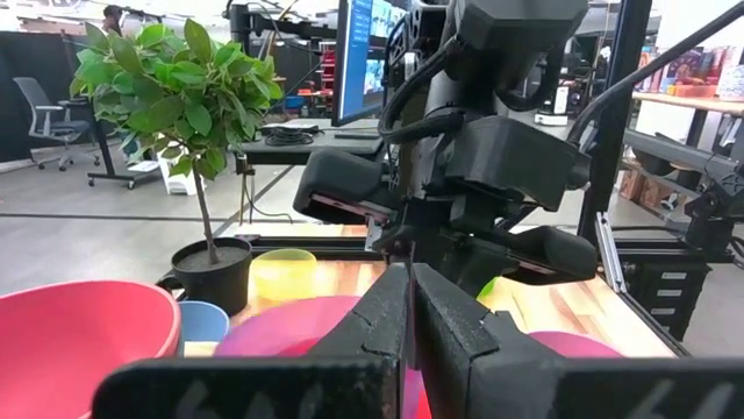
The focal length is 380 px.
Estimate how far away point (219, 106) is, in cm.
44.4
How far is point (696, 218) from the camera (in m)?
0.719
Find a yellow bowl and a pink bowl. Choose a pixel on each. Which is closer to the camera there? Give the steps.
Yellow bowl: pixel (283, 269), depth ≈ 71.6 cm
Pink bowl: pixel (81, 327), depth ≈ 26.0 cm
Comparison: 26.0 < 71.6
Closer: pink bowl
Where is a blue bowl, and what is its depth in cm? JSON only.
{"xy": [205, 320], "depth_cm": 50.0}
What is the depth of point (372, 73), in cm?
109.8
